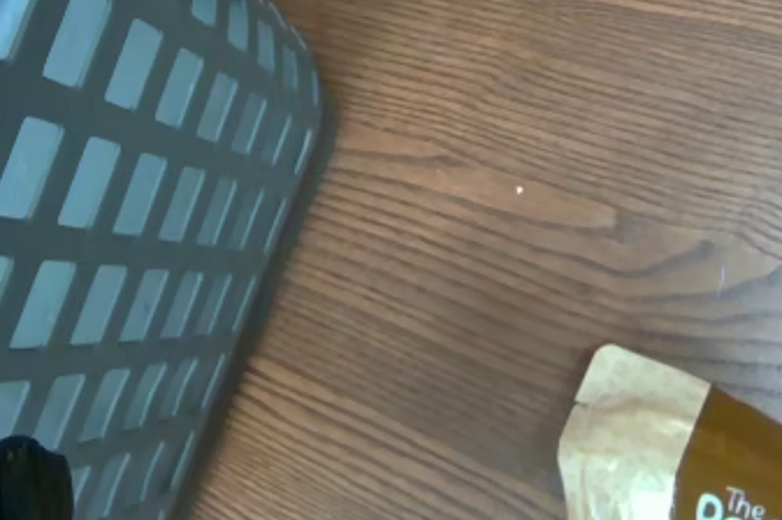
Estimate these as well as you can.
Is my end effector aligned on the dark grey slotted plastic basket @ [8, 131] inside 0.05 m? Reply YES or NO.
NO
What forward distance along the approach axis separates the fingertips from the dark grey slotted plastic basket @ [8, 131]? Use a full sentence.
Measured along the approach axis, the fingertips are short of the dark grey slotted plastic basket @ [8, 131] by 97 mm.
